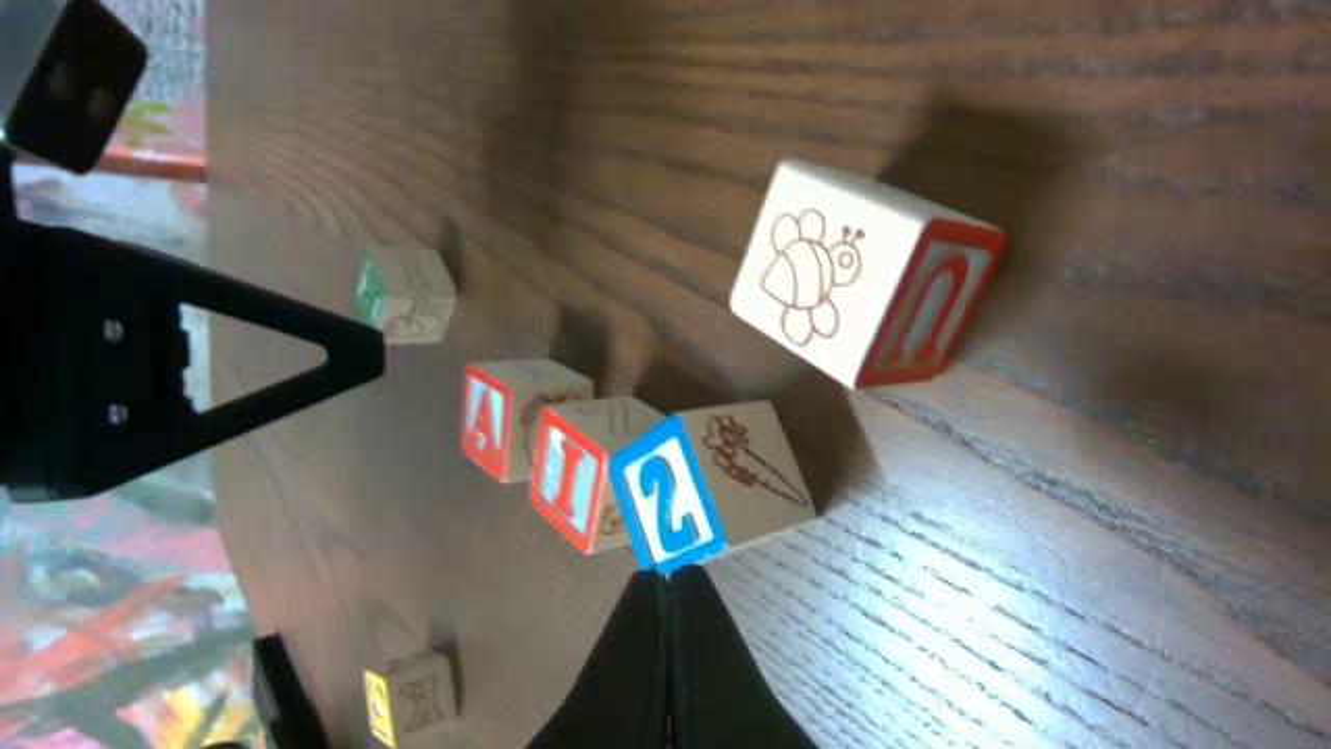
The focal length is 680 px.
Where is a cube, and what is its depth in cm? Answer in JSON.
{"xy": [510, 388], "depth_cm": 19.3}
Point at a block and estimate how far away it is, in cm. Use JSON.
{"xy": [866, 269], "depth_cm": 10.3}
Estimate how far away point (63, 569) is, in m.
1.047
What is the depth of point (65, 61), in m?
0.165
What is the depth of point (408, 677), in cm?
29.9
